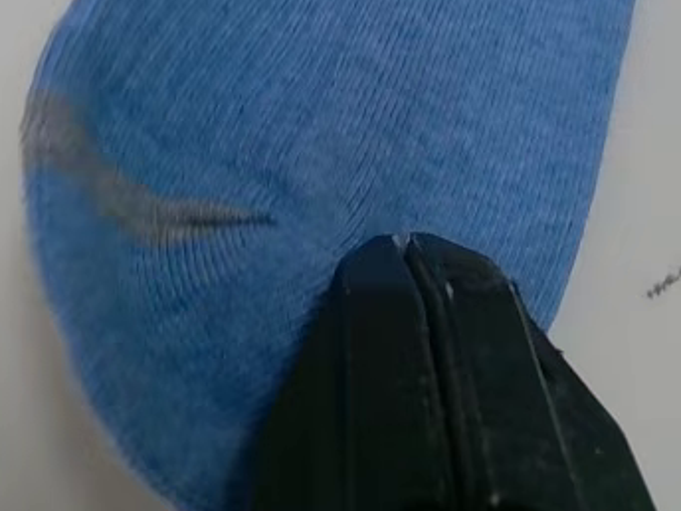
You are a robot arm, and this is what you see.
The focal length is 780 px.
Kindly provide the distance between pixel (478, 341) and pixel (309, 147). Report lengths in m. No need to be exact.
Answer:
roughly 0.04 m
Tell me the distance from the viewpoint to pixel (153, 373). Report lengths in m. No need to be exact.
Answer:
roughly 0.09 m
What's the distance from my viewpoint to pixel (664, 203)? Report lengths in m. No need to be exact.
Answer:
roughly 0.12 m
Looking at this photo, is pixel (672, 141) or pixel (238, 410) farther from where the picture was taken?
Answer:
pixel (672, 141)
Distance between pixel (664, 203) and pixel (153, 373) please
Report lengths in m. No need to be exact.
Answer:
roughly 0.08 m
I wonder if pixel (309, 147) is further away from the camera than pixel (478, 341).
Answer:
yes
Give an estimate of the distance between pixel (238, 410) and pixel (618, 438). Report lengths in m. No need to be exact.
Answer:
roughly 0.04 m
